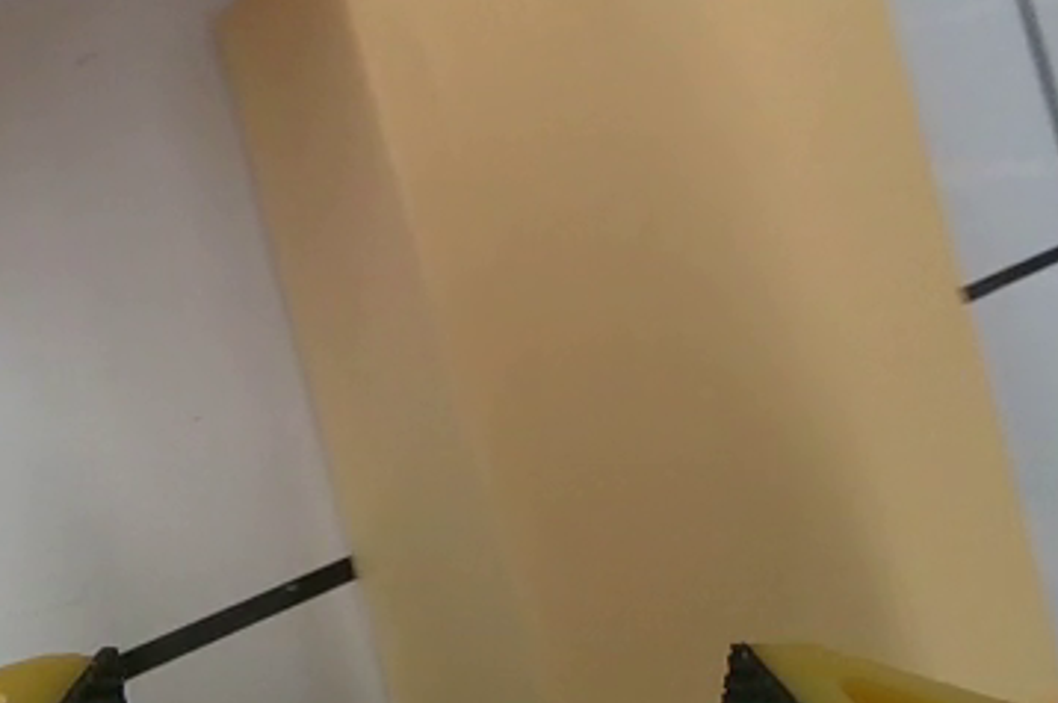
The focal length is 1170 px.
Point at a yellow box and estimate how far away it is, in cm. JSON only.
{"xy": [619, 273], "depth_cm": 16.3}
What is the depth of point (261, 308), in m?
0.18
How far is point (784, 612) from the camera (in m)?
0.17
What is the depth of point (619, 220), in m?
0.16
